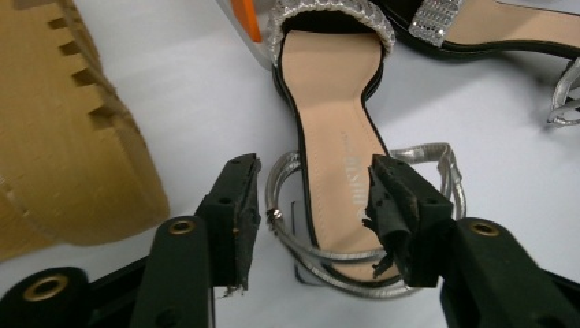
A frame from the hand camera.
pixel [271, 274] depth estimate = 0.173 m
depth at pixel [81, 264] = 0.163 m
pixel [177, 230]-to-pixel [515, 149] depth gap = 0.167 m
